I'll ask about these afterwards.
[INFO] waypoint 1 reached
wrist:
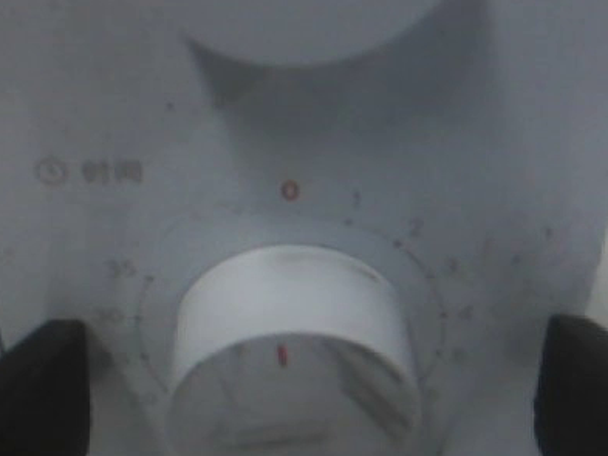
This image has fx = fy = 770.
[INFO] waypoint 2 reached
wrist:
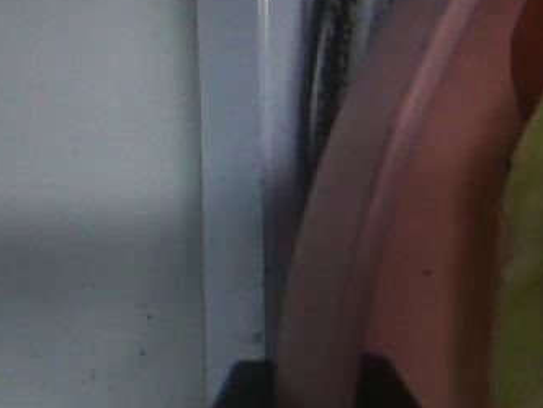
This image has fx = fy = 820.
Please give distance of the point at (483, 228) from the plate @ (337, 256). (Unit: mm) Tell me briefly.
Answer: About 46 millimeters.
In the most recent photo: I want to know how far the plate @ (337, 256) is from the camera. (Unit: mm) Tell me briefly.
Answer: I'd estimate 98 millimeters.
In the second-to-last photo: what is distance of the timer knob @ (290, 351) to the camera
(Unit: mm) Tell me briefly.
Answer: About 106 millimeters from the camera.
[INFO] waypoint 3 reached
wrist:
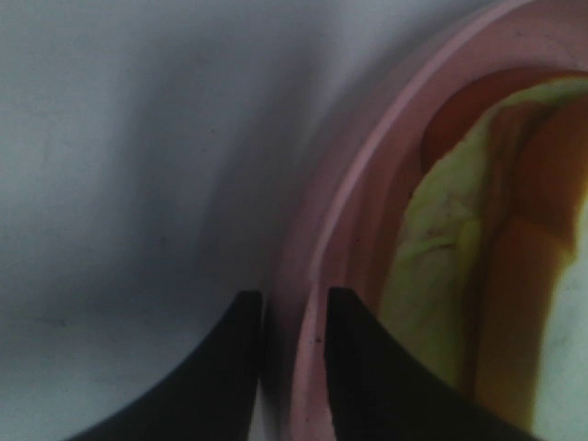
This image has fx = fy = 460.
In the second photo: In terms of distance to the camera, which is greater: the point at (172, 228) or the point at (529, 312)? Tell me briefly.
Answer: That's the point at (172, 228).
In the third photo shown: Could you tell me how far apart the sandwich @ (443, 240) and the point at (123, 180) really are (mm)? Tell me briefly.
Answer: I'd say 90 millimeters.
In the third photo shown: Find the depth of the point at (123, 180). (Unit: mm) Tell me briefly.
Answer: Estimated at 115 millimeters.
